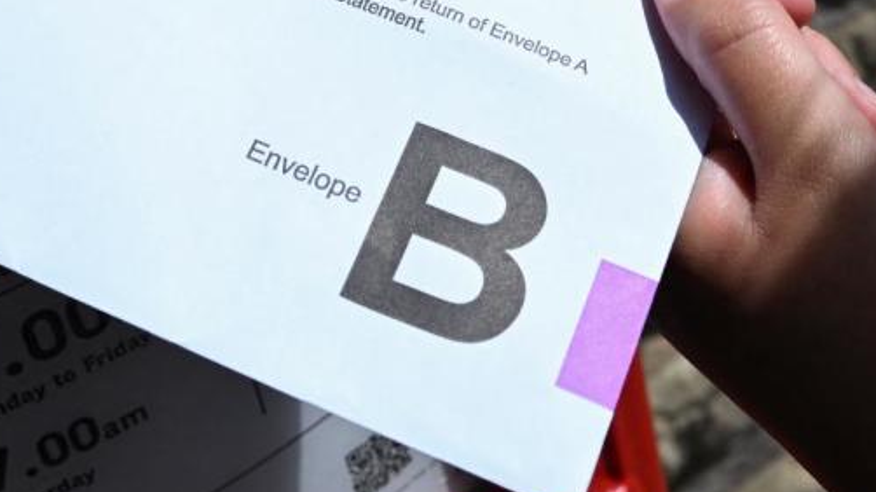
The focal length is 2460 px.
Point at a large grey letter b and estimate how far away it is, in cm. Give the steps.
Location: (449, 236)
Endpoints: (421, 328), (479, 147)
Apparent span = sqrt((479 - 421)^2 + (328 - 147)^2) = 190 px
Actual span ≈ 3.9 cm
Depth = focal length * actual span / apparent span = 2460 * 3.9 / 190 = 50.5 cm
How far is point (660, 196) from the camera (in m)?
0.509
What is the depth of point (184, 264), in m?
0.495
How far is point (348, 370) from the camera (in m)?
0.495
